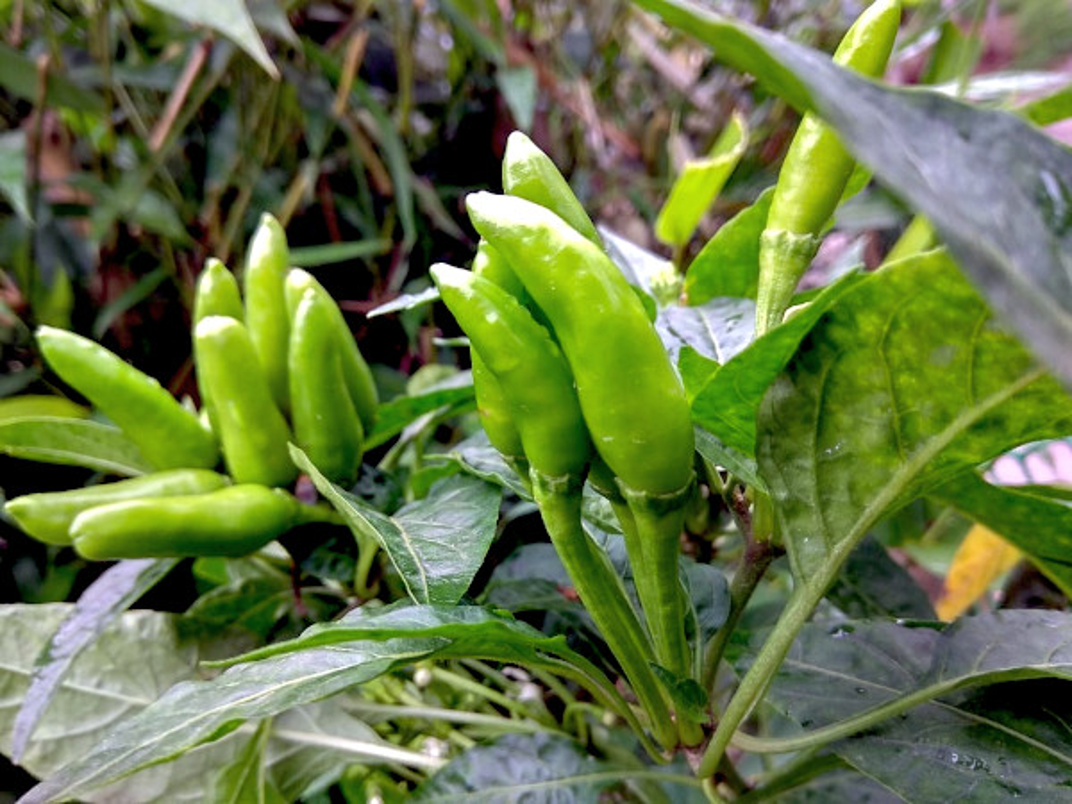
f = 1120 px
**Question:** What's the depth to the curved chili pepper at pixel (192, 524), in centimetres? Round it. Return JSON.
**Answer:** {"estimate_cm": 15}

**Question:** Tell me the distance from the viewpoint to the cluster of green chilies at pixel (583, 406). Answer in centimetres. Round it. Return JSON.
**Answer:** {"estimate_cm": 12}

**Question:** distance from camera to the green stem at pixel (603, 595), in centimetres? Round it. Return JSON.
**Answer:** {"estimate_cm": 13}

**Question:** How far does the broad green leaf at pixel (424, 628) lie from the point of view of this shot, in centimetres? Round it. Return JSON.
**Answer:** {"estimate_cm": 12}

